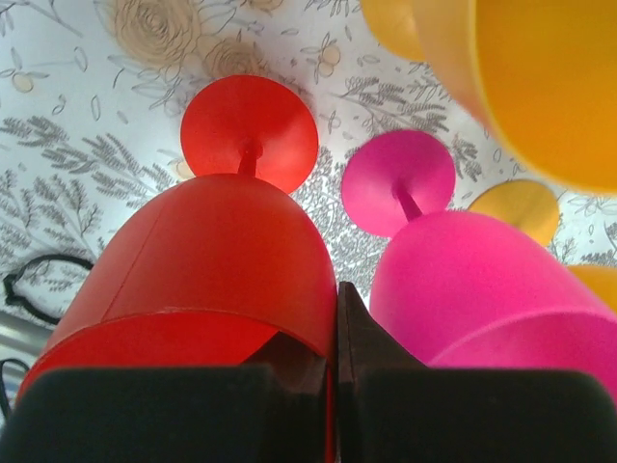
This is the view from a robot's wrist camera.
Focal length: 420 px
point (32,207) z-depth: 26 centimetres
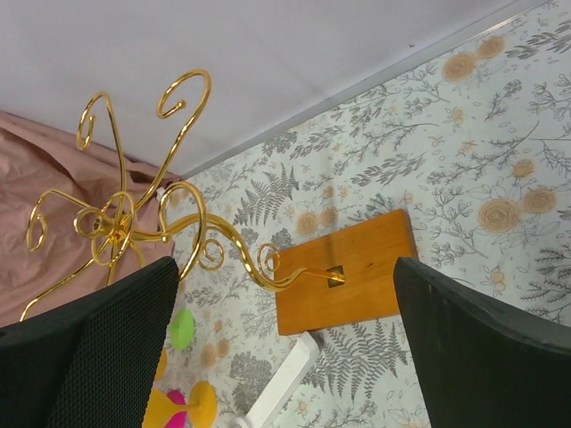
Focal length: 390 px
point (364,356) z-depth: 47 centimetres
